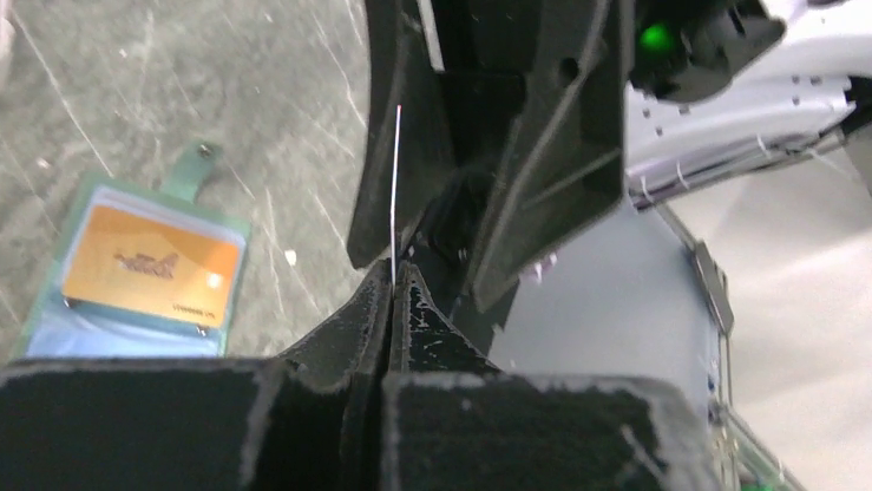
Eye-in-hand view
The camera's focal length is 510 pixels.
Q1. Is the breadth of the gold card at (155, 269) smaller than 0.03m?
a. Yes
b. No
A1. b. No

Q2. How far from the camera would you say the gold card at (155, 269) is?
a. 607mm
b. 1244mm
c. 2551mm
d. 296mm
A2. d. 296mm

